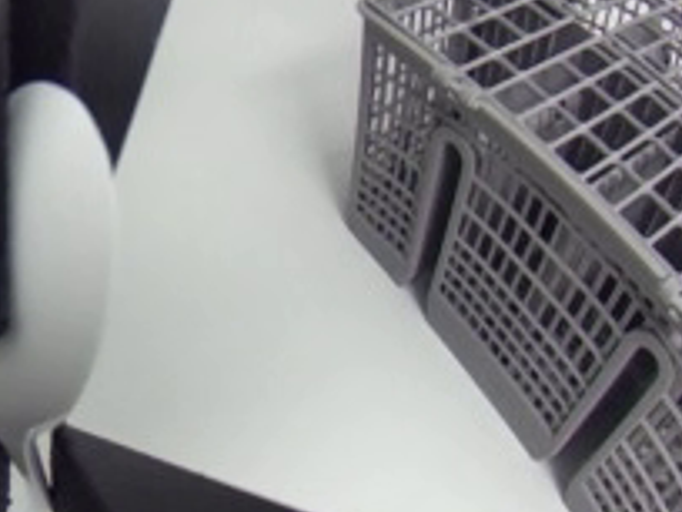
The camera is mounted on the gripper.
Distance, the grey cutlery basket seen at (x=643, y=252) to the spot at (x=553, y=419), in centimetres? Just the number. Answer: 9.2
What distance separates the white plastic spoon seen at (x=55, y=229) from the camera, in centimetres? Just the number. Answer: 6.0
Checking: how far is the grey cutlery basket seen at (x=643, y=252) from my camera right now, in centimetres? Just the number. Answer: 20.7
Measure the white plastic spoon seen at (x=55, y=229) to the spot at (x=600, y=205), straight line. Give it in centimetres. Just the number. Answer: 18.7
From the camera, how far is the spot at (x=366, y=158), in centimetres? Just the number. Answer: 32.3
